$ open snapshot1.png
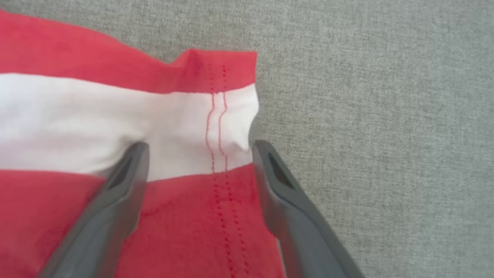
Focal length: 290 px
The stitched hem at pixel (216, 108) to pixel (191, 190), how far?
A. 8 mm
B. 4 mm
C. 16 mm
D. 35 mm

D.

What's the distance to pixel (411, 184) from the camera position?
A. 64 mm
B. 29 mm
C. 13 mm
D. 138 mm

D.

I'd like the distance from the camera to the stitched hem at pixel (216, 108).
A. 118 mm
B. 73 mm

A.

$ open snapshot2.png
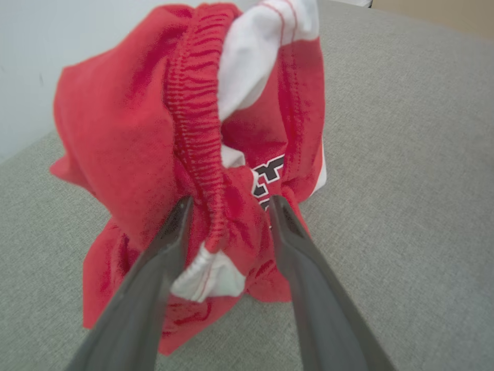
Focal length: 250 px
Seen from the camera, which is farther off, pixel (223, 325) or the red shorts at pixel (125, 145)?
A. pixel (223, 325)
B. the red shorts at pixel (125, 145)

A.

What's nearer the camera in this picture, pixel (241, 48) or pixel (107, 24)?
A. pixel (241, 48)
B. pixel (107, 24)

A.

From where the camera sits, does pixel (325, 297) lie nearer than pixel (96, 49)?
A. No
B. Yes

B.

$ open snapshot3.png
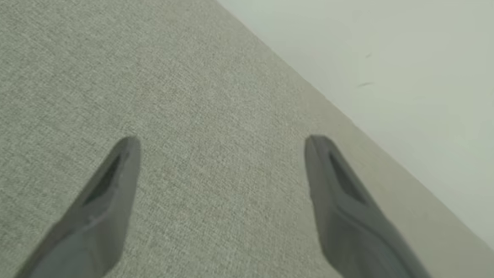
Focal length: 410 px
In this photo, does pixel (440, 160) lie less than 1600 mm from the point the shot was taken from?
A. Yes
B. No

A.

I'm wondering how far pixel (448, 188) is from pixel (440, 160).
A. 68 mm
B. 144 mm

A.

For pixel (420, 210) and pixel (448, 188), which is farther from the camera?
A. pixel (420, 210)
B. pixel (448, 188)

B.

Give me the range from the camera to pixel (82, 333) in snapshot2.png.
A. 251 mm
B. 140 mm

B.

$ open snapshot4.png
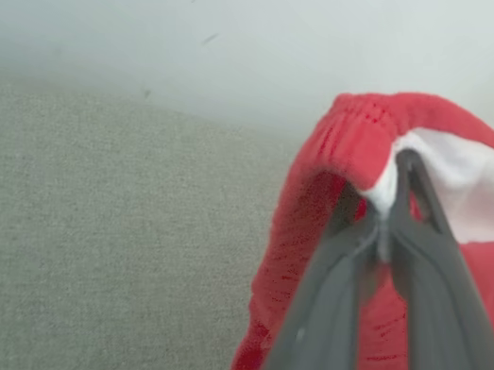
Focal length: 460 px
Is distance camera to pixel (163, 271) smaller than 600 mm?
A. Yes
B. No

A.

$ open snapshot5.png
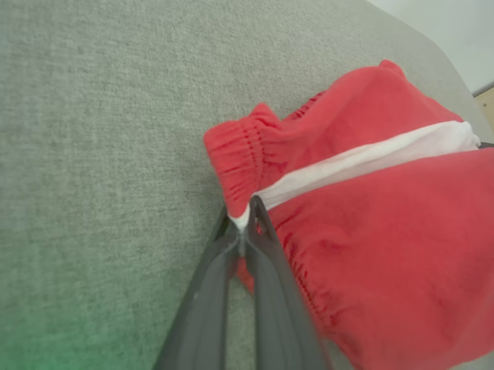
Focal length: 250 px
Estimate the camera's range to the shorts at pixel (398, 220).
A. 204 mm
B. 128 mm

B.

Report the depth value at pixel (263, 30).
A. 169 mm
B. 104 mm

A.

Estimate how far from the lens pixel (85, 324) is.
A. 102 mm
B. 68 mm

B.

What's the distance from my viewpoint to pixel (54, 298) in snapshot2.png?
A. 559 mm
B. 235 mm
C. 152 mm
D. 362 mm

C.

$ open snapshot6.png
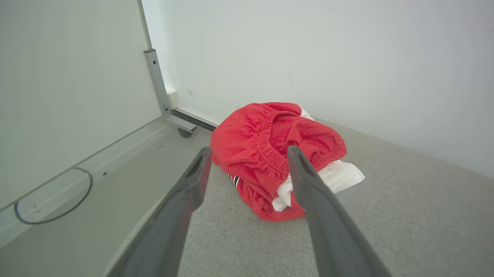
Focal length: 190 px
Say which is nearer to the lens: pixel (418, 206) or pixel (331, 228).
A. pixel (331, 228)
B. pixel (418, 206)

A.

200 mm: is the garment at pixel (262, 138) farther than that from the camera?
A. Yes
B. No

A.

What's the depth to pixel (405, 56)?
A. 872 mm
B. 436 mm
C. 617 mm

B.

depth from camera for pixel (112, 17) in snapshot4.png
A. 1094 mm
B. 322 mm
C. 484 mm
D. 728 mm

C.

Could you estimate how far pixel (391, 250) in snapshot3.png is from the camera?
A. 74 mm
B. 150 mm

A.

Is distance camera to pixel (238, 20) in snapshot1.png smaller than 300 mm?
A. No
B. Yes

B.

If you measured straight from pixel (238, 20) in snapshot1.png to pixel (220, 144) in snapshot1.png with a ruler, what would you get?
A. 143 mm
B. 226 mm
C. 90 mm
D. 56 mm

D.

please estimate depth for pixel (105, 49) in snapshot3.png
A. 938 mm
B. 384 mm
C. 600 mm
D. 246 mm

D.

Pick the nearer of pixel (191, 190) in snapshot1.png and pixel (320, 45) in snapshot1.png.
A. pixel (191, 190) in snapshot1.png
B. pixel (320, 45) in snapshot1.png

A.

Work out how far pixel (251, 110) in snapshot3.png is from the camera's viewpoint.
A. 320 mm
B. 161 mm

A.

